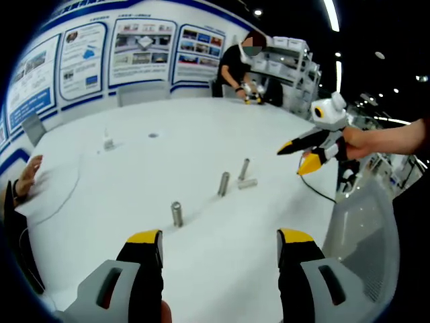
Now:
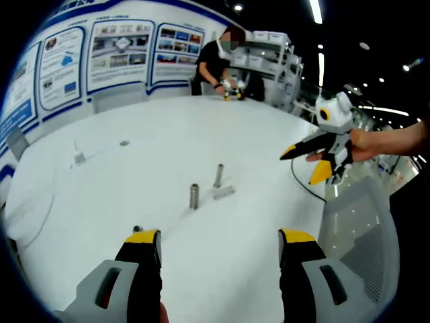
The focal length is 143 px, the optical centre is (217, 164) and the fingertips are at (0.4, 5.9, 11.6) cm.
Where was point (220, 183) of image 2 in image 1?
[244, 176]
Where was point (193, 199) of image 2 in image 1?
[223, 186]
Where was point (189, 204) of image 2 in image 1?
[217, 190]
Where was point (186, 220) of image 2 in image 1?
[213, 205]
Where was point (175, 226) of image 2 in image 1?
[204, 209]
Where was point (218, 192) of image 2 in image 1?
[242, 184]
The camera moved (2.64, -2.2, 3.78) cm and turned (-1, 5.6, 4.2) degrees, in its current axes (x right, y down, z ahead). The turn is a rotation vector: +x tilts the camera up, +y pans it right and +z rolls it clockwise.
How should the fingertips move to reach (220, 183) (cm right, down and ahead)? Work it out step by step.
Match in image 1: (244, 176)
Lens distortion: small
With the camera's turn undone = (244, 176) rotated by (1, -5.6, -4.2) degrees = (230, 172)
Shift in y = 172 - 183 = -11 px
Pixels from centre = 172 - 164 = 8 px
Depth = (focal length * move down - pixels from centre * move ahead) / shift = (143 * (-2.2) - 8 * 3.78) / (-11) = (-314.6 - 30.24) / (-11) = -344.84 / (-11) = 31.3 cm
Right of the camera ~ 0.5 cm
Down from the camera ~ 4.1 cm
From the fingertips = (right, down, depth) - fingertips = (0.5, 4.1, 31.3) - (0.4, 5.9, 11.6) = (0.1, -1.8, 19.7) cm
If I closed now, would that point be between the fingertips? no
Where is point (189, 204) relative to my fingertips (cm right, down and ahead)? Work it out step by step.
Match in image 1: (217, 190)
Lens distortion: small
With the camera's turn undone = (217, 190) rotated by (1, -5.6, -4.2) degrees = (205, 188)
Shift in x = 205 - 189 = 16 px
Pixels from centre = 205 - 217 = -12 px
Depth = (focal length * move right - pixels from centre * move ahead) / shift = (143 * 2.64 - (-12) * 3.78) / 16 = (377.52 - (-45.36)) / 16 = 422.88 / 16 = 26.4 cm
Right of the camera ~ -5.5 cm
Down from the camera ~ 7.6 cm
From the fingertips = (right, down, depth) - fingertips = (-5.5, 7.6, 26.4) - (0.4, 5.9, 11.6) = (-5.9, 1.7, 14.8) cm
If I closed now, would that point be between the fingertips? no
